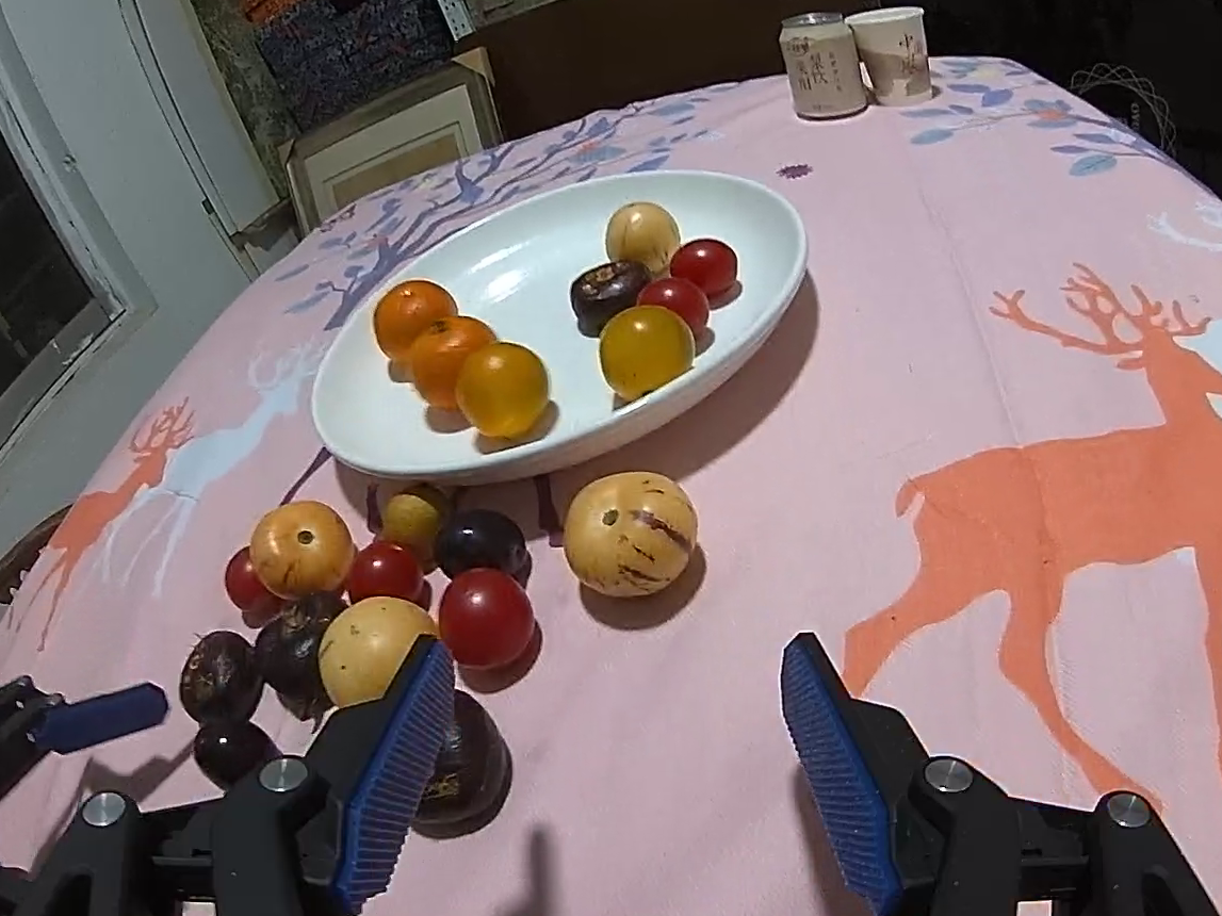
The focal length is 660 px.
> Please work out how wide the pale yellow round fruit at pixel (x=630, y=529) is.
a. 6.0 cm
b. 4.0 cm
b
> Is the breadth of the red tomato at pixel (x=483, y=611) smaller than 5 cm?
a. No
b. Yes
b
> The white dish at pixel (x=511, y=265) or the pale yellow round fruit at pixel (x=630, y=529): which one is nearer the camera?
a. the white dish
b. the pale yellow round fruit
b
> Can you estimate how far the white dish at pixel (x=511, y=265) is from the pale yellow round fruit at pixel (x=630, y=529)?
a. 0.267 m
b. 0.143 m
a
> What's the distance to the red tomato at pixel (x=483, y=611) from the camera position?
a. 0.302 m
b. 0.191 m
b
